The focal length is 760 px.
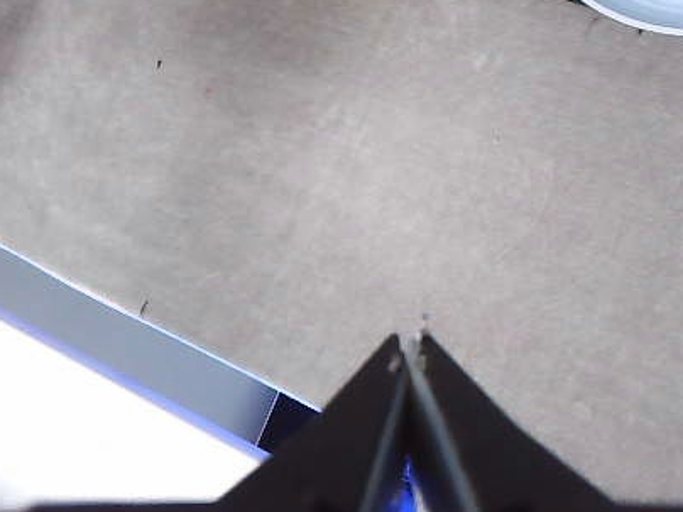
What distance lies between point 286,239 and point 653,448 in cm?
22.5

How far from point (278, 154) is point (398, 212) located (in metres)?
0.09

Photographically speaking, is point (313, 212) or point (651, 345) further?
point (313, 212)

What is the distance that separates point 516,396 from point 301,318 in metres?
0.13

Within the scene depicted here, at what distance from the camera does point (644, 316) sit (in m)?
0.37

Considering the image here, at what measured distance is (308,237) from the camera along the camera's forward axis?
442 mm

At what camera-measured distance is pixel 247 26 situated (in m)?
0.48

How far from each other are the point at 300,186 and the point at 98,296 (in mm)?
147

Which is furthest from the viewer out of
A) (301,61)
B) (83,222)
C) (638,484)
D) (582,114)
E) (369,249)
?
(83,222)

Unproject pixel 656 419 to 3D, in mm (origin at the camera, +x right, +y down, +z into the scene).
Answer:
(150, 78, 359)

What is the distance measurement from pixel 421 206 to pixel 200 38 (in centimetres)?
18.8

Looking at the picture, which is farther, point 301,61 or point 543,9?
point 301,61

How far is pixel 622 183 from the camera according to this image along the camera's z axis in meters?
0.38

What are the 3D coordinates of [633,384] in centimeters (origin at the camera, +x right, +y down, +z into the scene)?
(14.1, 6.3, 36.5)

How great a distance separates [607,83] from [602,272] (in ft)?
0.33

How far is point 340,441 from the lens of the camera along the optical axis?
3.66 inches

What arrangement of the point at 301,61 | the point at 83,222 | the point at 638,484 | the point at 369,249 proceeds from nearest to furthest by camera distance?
the point at 638,484 → the point at 369,249 → the point at 301,61 → the point at 83,222

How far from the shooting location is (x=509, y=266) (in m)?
0.40

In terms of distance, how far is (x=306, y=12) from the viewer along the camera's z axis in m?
0.46

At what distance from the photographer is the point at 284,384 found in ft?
1.43

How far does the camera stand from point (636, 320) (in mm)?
367

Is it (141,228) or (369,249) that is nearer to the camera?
(369,249)

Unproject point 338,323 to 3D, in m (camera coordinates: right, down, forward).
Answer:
(-0.001, 0.037, 0.428)
